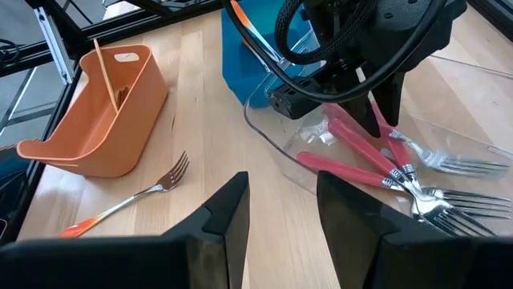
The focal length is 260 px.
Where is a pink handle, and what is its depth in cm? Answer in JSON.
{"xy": [316, 161], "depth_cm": 30.3}
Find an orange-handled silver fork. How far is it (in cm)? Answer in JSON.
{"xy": [168, 181], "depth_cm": 34.8}
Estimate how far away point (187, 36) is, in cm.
53.2
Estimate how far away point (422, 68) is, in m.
0.349
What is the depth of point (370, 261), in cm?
6.5
